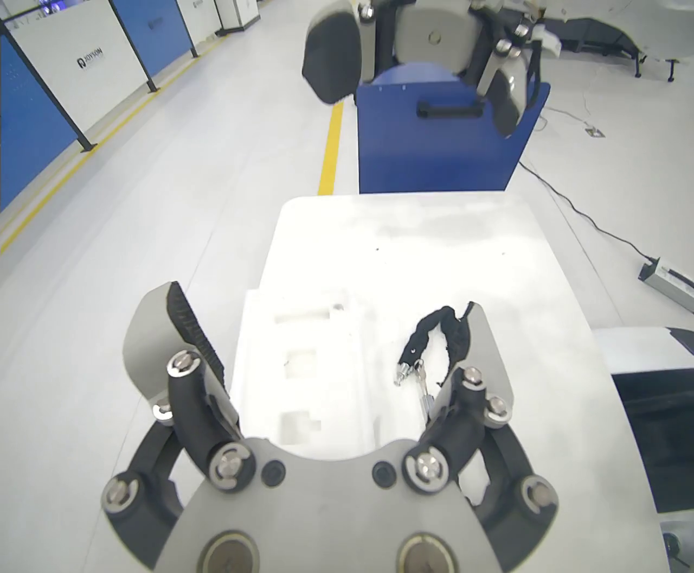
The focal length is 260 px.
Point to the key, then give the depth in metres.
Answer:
(422, 386), 0.393 metres

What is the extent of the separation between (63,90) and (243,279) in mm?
2900

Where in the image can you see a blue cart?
(444,135)

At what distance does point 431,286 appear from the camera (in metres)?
0.495

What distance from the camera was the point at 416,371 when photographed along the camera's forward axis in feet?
1.329

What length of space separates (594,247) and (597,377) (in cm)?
132.5

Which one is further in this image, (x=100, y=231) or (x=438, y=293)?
(x=100, y=231)

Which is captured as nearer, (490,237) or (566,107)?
(490,237)

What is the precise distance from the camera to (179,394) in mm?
74

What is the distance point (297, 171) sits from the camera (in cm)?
180.3

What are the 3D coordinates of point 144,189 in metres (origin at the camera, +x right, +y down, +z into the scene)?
(-1.405, -0.763, 1.881)

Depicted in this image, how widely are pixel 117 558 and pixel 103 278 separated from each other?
4.296 ft

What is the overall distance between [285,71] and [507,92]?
12.571 ft

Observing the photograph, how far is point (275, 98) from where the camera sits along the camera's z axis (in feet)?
8.393

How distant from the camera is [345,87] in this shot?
0.187 m

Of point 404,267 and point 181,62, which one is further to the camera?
point 181,62

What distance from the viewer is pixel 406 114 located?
0.576 m

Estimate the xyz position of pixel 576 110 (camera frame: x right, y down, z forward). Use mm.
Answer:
(2031, -1499, 1959)

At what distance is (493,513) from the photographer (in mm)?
62
